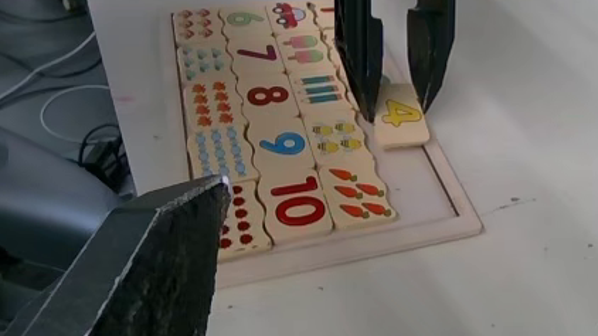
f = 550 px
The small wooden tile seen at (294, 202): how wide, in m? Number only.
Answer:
0.025
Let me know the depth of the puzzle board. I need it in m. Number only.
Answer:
0.245
